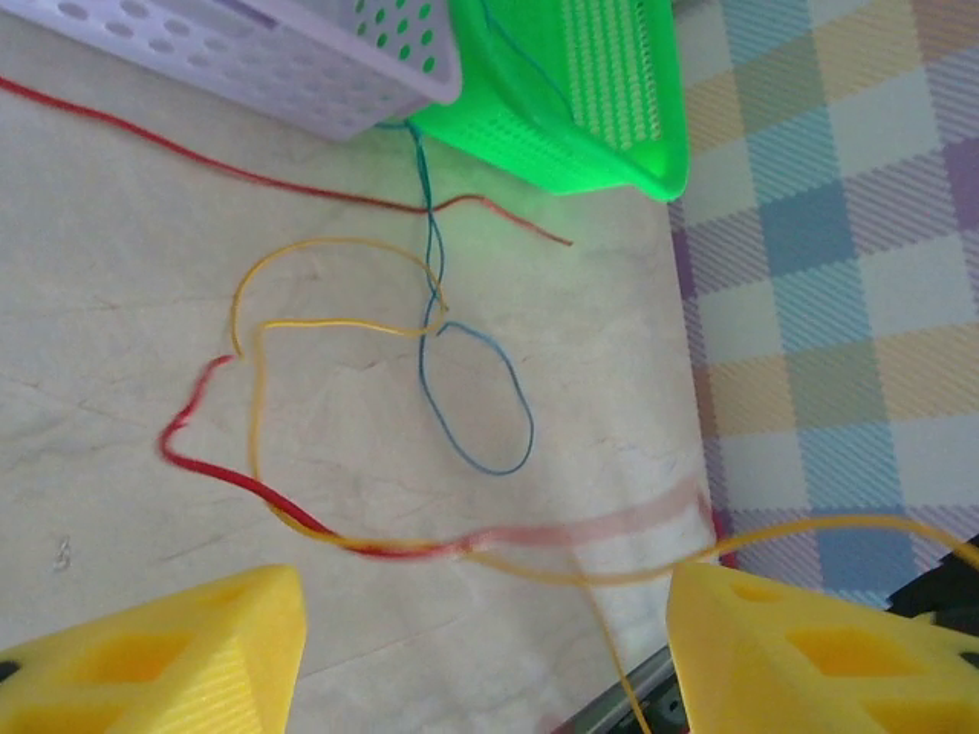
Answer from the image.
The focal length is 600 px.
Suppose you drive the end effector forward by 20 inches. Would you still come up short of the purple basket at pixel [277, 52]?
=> No.
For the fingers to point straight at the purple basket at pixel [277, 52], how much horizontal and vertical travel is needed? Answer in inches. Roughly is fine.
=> You'd go 3 inches left and 3 inches up.
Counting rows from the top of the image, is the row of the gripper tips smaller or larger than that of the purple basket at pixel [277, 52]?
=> The row number is larger for the gripper tips.
